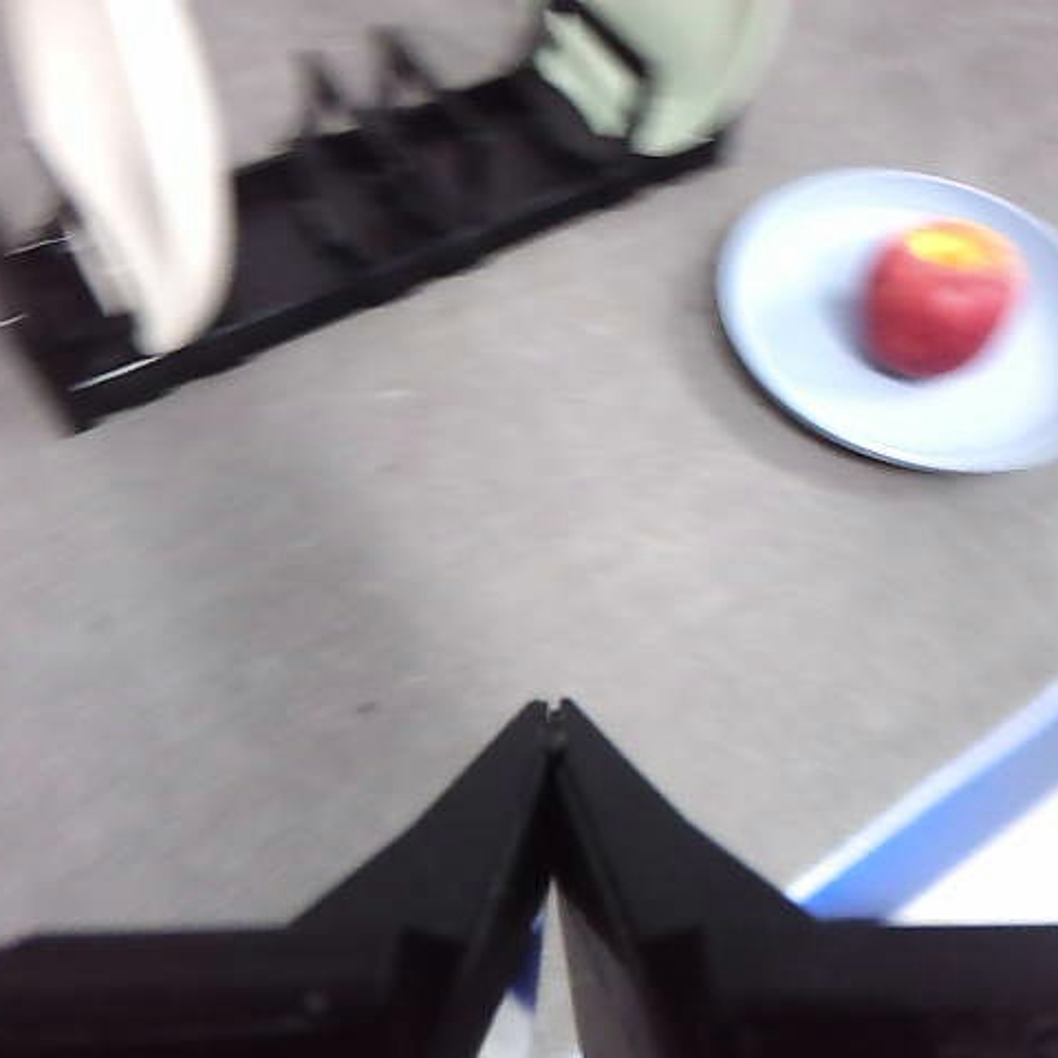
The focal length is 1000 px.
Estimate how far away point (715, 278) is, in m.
0.55
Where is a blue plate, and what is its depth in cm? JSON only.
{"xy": [1045, 386], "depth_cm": 51.3}
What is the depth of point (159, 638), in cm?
43.4
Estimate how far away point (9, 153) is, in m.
0.58
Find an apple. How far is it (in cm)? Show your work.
Location: (946, 281)
Endpoints: (873, 267), (995, 328)
Apparent size = √((995 - 873)² + (328 - 267)²) = 136 px
Real size ≈ 6.4 cm
Depth = focal length · real size / apparent size = 1000 · 6.4 / 136 = 47.1 cm
